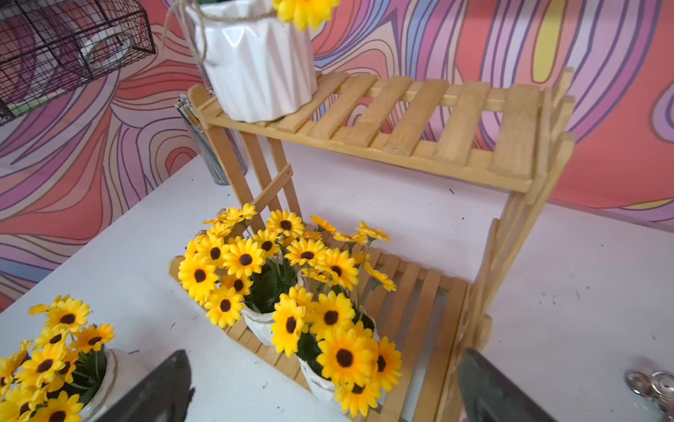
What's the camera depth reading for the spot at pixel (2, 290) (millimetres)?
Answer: About 521mm.
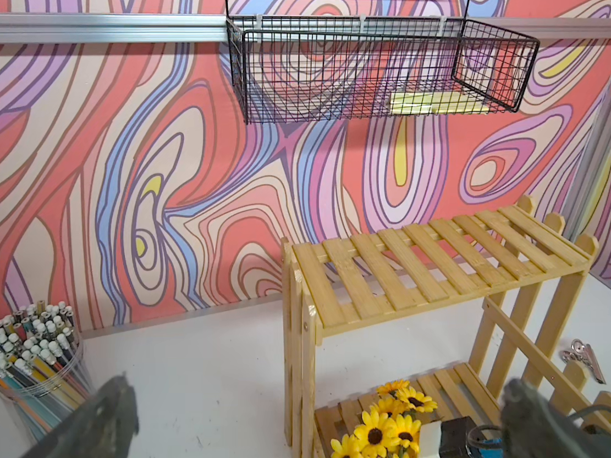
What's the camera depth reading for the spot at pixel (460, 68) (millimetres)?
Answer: About 629mm.
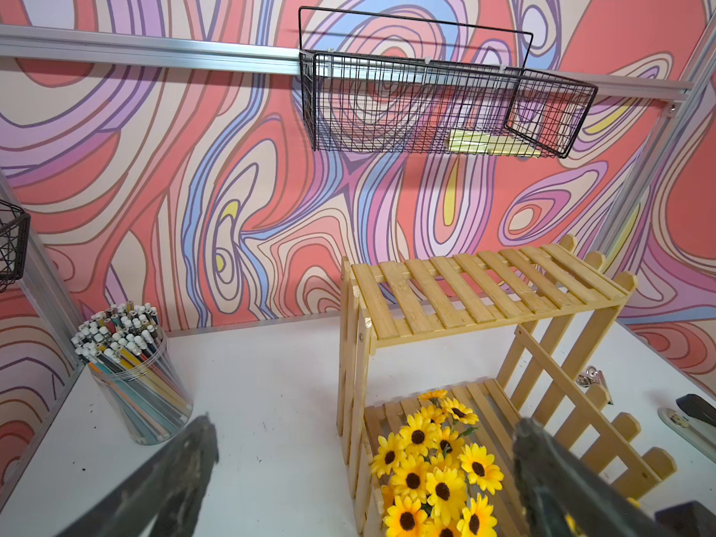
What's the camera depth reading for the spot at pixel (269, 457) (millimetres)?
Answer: About 432mm.
